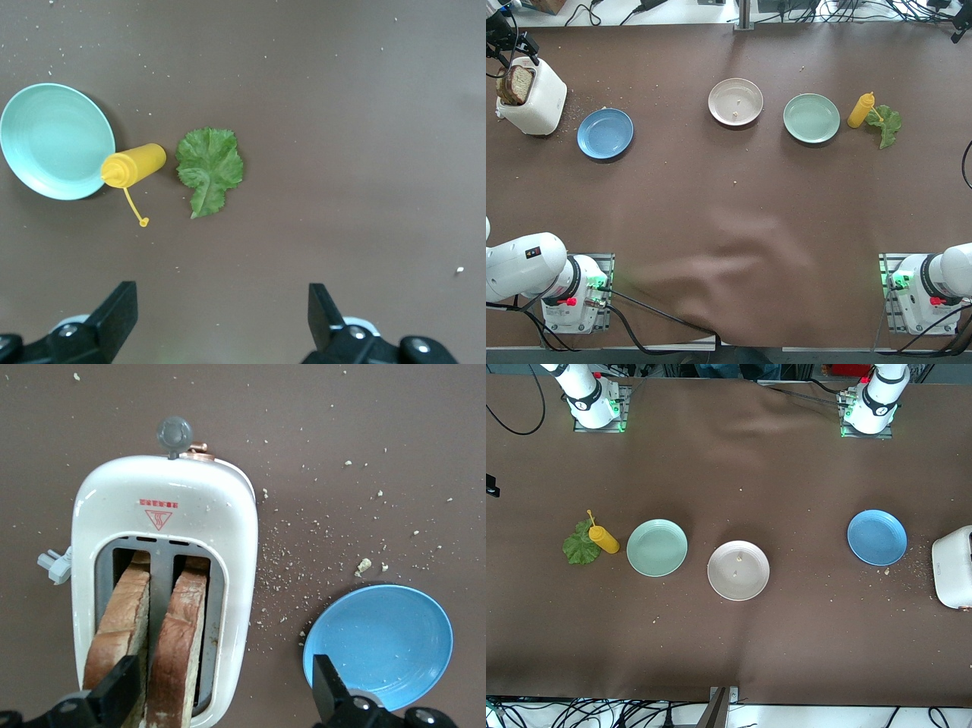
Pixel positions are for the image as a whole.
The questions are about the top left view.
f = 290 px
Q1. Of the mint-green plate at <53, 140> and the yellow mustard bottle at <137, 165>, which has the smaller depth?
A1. the yellow mustard bottle

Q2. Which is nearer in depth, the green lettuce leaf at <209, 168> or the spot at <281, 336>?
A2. the green lettuce leaf at <209, 168>

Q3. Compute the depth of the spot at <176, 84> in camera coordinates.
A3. 49.0 cm

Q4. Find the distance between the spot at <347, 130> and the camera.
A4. 50.0 cm

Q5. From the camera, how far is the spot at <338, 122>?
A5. 49.7 cm

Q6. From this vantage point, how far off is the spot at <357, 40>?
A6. 46.4 cm

